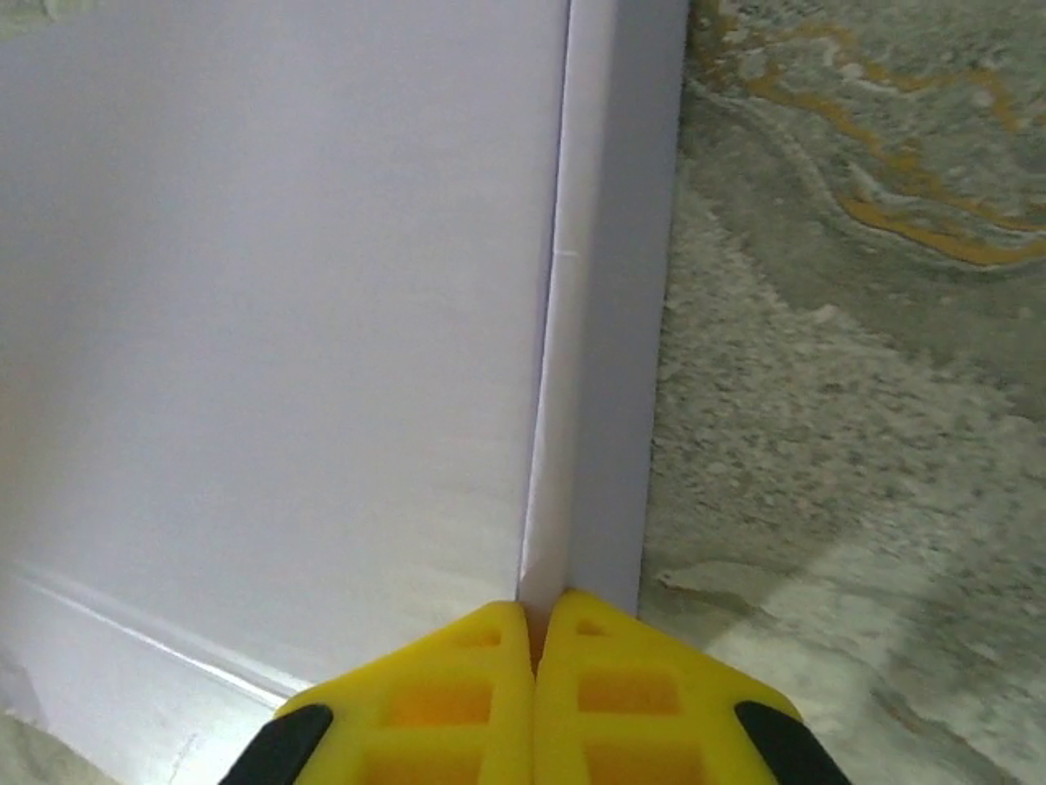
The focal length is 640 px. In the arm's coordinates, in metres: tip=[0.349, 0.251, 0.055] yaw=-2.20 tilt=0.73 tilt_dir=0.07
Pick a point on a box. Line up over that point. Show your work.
Box: pixel (332, 252)
Spot straight below the gripper: (608, 596)
Offset right in the image ≈ -0.058 m
Offset up in the image ≈ 0.071 m
Image right, in the arm's axes = (cos(yaw), sin(yaw)) = (cos(-2.20), sin(-2.20)) = (-0.589, -0.808)
Image up, in the arm's axes = (-sin(yaw), cos(yaw)) = (0.808, -0.589)
Move = offset right × image right + offset up × image up = -0.058 × (-0.589, -0.808) + 0.071 × (0.808, -0.589) = (0.092, 0.005) m
Goal = tip + move = (0.349, 0.251) + (0.092, 0.005) = (0.441, 0.256) m
Length of the move = √(0.092² + 0.005²) = 0.092 m
Already lined up (within 0.02 m)? 0.092 ≥ 0.02, so no
